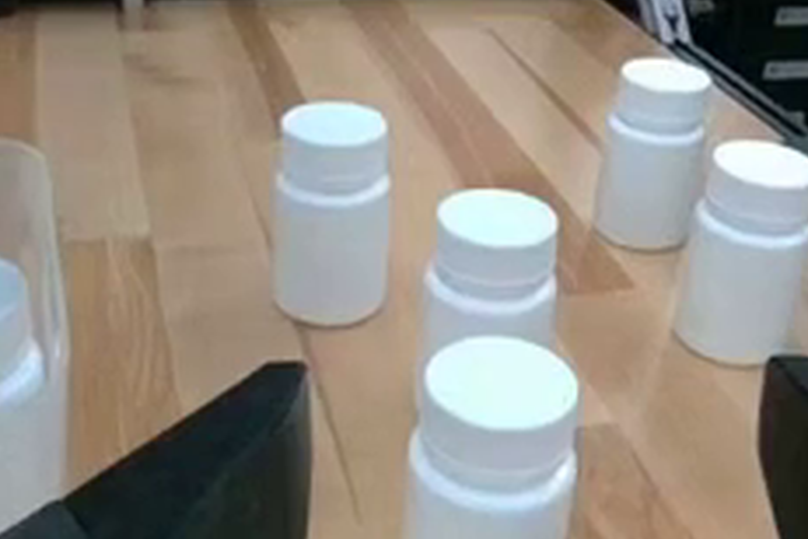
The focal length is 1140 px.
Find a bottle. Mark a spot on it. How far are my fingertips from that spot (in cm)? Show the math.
Where the fingertips would meet: pixel (550, 411), depth: about 11.0 cm
Bottle: pixel (494, 432), depth: about 24.7 cm
Forward = object depth - fingertip depth = 24.7 - 11.0 = 13.7 cm
Right of the fingertips: about 0.1 cm
Down from the fingertips: about 2.9 cm
Distance = sqrt(forward^2 + right^2 + down^2) = sqrt(13.7^2 + 0.1^2 + 2.9^2) = 14.0 cm
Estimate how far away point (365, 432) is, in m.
0.35
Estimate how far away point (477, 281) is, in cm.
32.5
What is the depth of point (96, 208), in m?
0.46
